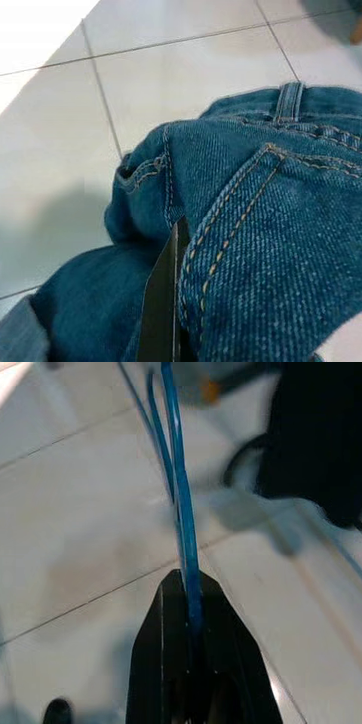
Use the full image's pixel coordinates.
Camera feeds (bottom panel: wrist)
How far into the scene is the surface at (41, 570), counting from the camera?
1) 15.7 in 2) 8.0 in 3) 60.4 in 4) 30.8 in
4
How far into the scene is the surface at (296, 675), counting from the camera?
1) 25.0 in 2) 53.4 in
1
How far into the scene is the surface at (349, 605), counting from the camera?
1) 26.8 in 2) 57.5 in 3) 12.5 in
1
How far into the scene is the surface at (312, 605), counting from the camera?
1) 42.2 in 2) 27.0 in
2
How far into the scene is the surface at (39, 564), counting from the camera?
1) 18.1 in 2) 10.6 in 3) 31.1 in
3
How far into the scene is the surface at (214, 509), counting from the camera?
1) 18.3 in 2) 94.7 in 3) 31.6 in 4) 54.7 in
3
